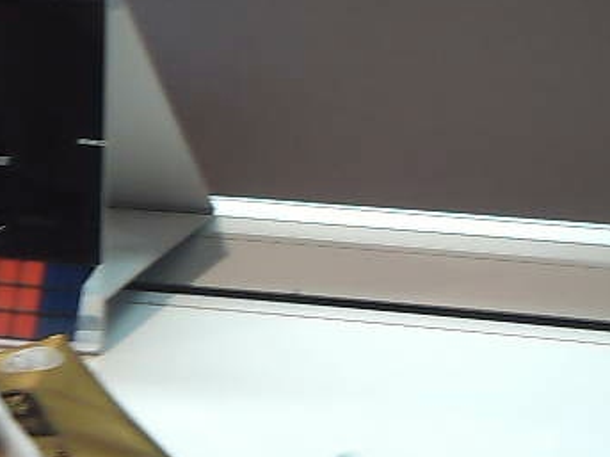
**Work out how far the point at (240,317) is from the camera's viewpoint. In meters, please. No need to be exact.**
Close to 0.53 m.

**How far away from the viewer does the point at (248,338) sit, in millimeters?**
503 mm or so.

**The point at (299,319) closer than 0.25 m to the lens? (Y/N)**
N.

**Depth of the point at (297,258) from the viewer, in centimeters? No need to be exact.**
Somewhere near 61 cm.

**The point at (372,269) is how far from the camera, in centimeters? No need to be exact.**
About 59 cm from the camera.

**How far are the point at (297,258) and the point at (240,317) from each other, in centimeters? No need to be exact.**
My estimate is 9 cm.

